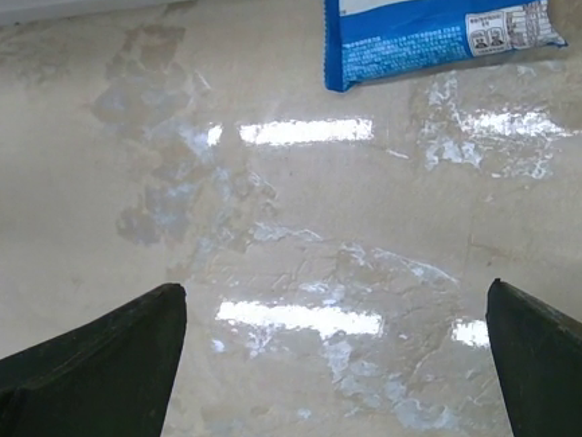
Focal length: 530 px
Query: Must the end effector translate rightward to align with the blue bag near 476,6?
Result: yes
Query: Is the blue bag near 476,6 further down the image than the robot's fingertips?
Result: no
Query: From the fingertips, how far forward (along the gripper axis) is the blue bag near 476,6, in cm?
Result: 15.3 cm
